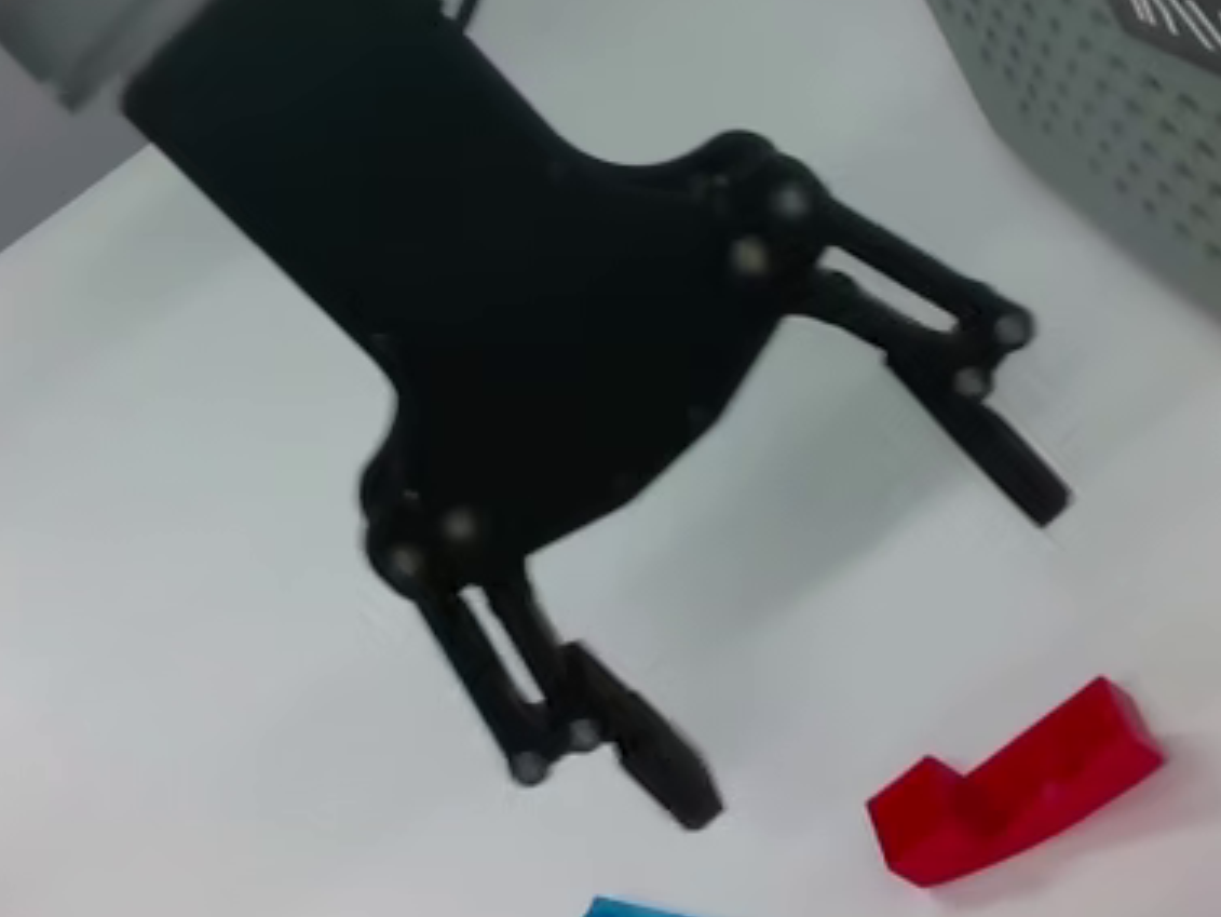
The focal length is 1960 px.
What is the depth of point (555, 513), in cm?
27.1
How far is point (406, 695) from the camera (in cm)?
44.9
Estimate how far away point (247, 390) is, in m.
0.58
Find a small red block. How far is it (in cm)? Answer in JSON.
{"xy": [940, 824], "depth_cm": 33.8}
